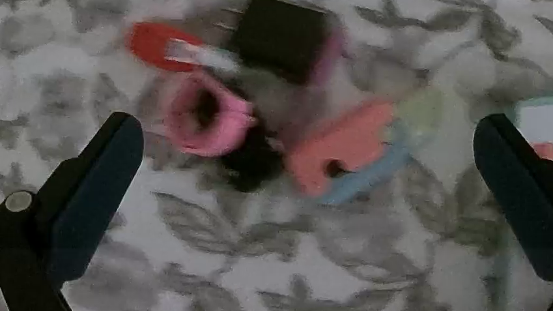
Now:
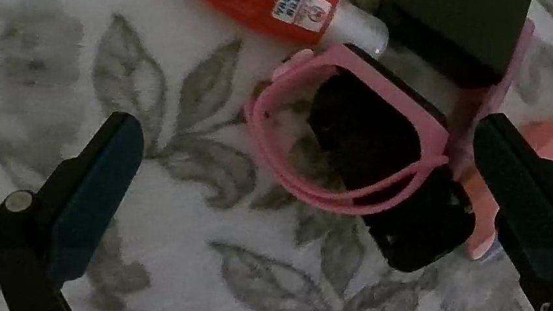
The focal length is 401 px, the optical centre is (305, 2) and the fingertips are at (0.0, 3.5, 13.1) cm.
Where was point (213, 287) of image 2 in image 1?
[156, 223]
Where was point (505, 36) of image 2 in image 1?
[302, 45]
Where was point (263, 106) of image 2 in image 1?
[170, 107]
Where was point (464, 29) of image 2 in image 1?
[271, 47]
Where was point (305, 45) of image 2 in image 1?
[187, 73]
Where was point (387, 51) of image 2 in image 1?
[244, 71]
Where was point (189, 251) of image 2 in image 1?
[140, 198]
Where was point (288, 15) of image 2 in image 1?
[176, 58]
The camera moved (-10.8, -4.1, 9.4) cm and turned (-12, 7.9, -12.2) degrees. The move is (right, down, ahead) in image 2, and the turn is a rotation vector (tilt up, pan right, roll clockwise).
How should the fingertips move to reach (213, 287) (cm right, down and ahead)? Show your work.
Same point in image 1: (156, 223)
Lens distortion: too large to triangulate
Estimated depth ≈ 11.9 cm
Right of the camera ≈ -3.4 cm
Down from the camera ≈ 10.6 cm
Offset = (right, down, depth) - fingertips = (-3.4, 10.6, 11.9) - (0.0, 3.5, 13.1) = (-3.4, 7.1, -1.2) cm
Between the fingers? no
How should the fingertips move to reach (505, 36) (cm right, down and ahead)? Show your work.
Same point in image 1: (302, 45)
Lens distortion: large, but it has little effect on this depth
With the camera's turn undone = (302, 45) rotated by (12, -7.9, 12.2) degrees = (246, -46)
Disparity in x = 246 - 505 = -259 px
Pixels from centre = 246 - 305 = -59 px
Depth = (focal length · move right - pixels from centre · move ahead) / disparity = (401 · (-10.8) - (-59) · 9.4) / (-259) = (-4330.8 - (-554.6)) / (-259) = -3776.2 / (-259) = 14.6 cm
Right of the camera ≈ 8.0 cm
Down from the camera ≈ 1.3 cm
Offset = (right, down, depth) - fingertips = (8.0, 1.3, 14.6) - (0.0, 3.5, 13.1) = (8.0, -2.2, 1.5) cm
Between the fingers? no
